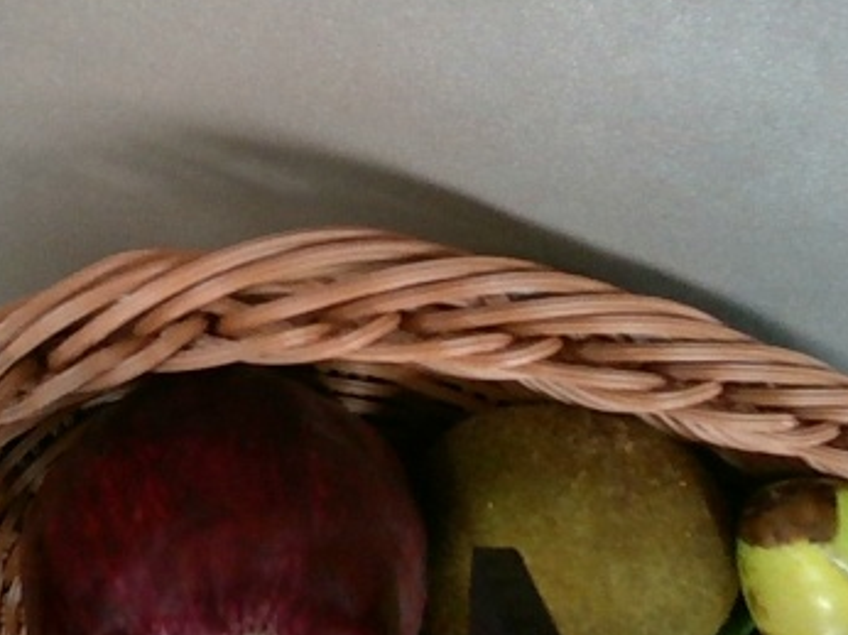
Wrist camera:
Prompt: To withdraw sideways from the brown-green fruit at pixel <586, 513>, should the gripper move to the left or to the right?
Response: Left.

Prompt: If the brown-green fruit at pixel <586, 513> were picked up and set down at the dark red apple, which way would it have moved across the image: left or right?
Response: Left.

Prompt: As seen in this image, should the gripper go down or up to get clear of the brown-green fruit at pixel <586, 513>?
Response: Down.

